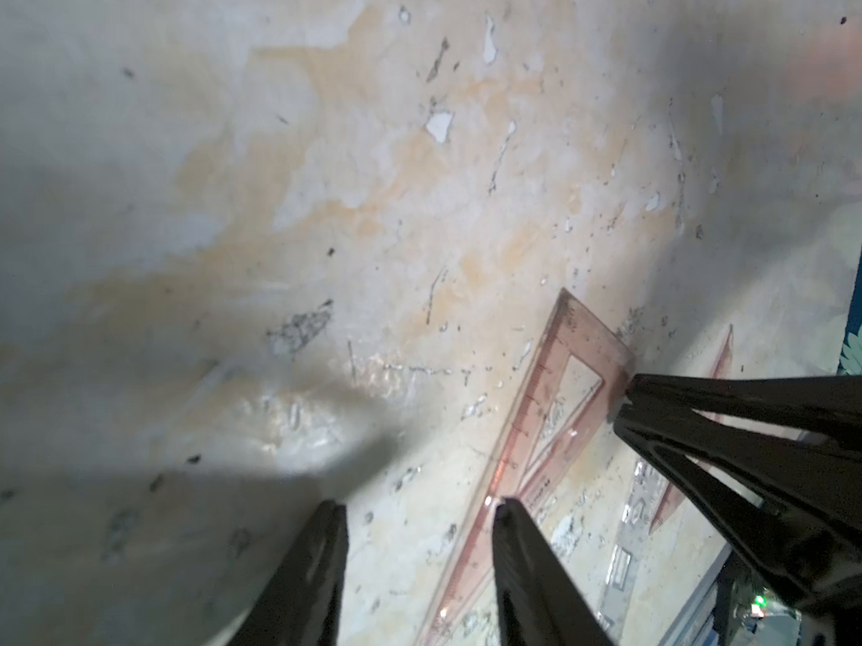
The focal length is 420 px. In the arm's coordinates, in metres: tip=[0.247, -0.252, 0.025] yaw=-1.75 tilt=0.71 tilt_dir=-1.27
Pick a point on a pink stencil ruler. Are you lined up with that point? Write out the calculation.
Pink stencil ruler: at (518, 476)
Going straight down, the gripper lands at: (425, 519)
Gap right in the picture ≈ 0.052 m
Gap up in the picture ≈ -0.019 m, after correcting for the viewing angle (in raw pixels, the point is above the landing spot)
Picture right, in the arm's axes = (cos(yaw), sin(yaw)) = (cos(-1.75), sin(-1.75)) = (-0.178, -0.984)
Picture up, in the arm's axes = (-sin(yaw), cos(yaw)) = (0.984, -0.178)
Move = gap right × picture right + gap up × picture up = 0.052 × (-0.178, -0.984) + (-0.019) × (0.984, -0.178) = (-0.028, -0.048) m
Goal = tip + move = (0.247, -0.252) + (-0.028, -0.048) = (0.219, -0.300) m
Length of the move = √((-0.028)² + (-0.048)²) = 0.056 m
Lined up (within 0.02 m)? 0.056 ≥ 0.02, so no
